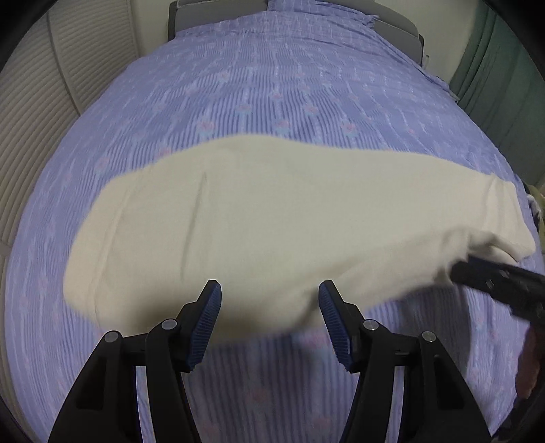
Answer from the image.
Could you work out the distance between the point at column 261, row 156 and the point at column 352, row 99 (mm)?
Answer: I'd say 257 millimeters.
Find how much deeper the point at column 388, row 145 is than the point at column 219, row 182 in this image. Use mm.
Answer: The point at column 388, row 145 is 64 millimeters farther back.
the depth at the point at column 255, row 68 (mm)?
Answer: 357 millimeters from the camera.
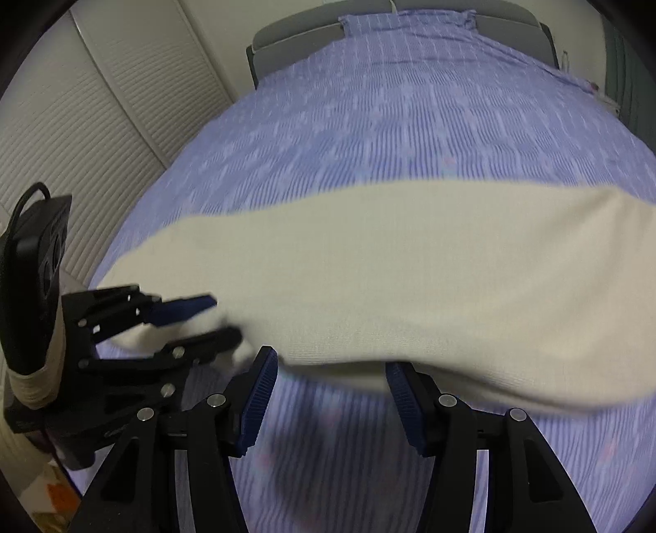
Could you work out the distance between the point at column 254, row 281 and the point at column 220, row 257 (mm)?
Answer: I'd say 70 millimeters.
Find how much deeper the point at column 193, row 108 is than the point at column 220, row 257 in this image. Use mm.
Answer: The point at column 193, row 108 is 1068 millimeters farther back.
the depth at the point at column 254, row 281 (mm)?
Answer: 233 millimeters from the camera.
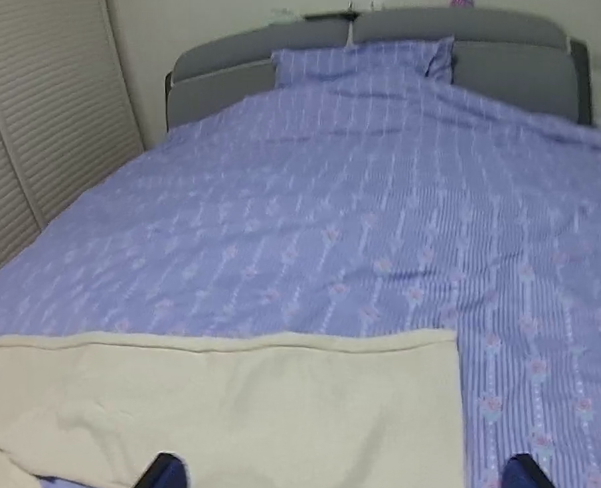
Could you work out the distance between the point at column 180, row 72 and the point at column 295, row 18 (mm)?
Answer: I'd say 610 millimeters.
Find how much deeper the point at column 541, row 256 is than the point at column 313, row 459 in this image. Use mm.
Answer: The point at column 541, row 256 is 189 millimeters farther back.
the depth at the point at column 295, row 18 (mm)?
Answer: 1730 millimeters from the camera.
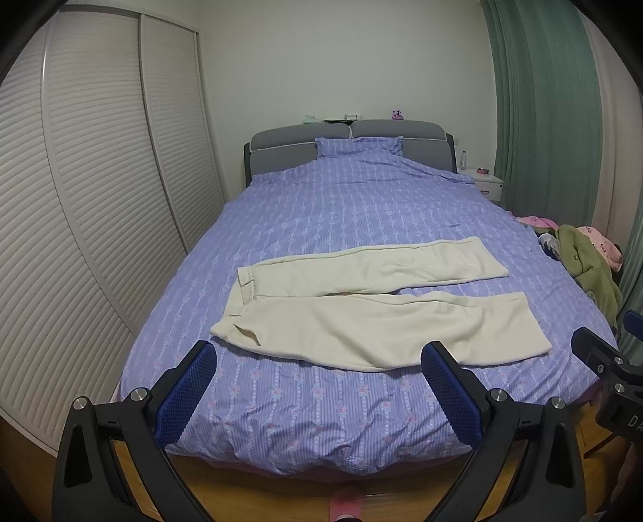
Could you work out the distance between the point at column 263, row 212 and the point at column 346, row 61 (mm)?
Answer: I'd say 1754 millimeters.
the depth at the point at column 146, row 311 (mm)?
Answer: 1315 millimeters from the camera.
